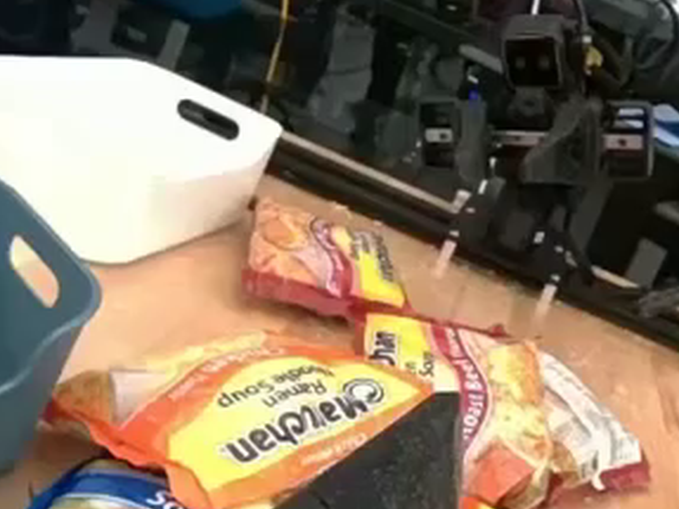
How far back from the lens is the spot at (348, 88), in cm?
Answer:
About 362.4 centimetres
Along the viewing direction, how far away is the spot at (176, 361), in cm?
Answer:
About 37.1 centimetres
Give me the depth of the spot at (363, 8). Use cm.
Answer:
About 351.4 centimetres
